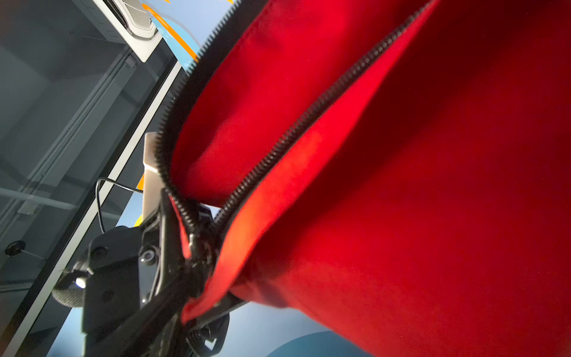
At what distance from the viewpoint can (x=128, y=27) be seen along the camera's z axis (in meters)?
1.686

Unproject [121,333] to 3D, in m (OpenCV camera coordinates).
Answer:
(-0.050, 0.048, 0.060)

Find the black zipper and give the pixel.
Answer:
(308,123)

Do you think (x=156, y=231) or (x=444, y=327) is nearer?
(x=444, y=327)

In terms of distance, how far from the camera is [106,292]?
0.381 feet

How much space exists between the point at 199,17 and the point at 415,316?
82.6 centimetres

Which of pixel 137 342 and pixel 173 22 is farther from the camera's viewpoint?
pixel 173 22

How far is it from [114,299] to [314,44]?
161 millimetres

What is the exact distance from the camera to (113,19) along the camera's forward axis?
1.570 m

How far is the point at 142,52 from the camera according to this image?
6.158ft

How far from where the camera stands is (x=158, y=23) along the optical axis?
701 mm

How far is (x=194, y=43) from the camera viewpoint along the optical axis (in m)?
0.743

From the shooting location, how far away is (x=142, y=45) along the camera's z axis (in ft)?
6.083

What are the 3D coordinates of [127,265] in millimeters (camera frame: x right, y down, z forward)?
(-100, 60, 125)

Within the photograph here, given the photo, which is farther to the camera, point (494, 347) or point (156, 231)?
point (156, 231)

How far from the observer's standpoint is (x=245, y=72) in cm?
7.2

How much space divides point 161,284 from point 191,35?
83.3cm
